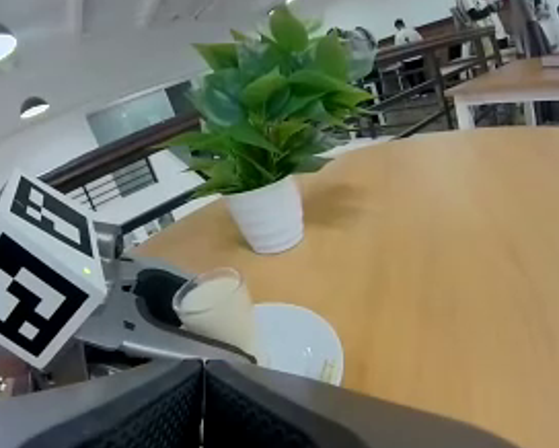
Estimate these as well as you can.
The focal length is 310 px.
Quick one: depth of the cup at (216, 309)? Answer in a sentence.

The depth of the cup at (216, 309) is 20 cm.

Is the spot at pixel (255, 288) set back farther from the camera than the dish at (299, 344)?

yes

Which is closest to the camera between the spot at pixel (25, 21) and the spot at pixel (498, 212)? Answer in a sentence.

Out of the spot at pixel (25, 21) and the spot at pixel (498, 212), closest to the camera is the spot at pixel (498, 212).

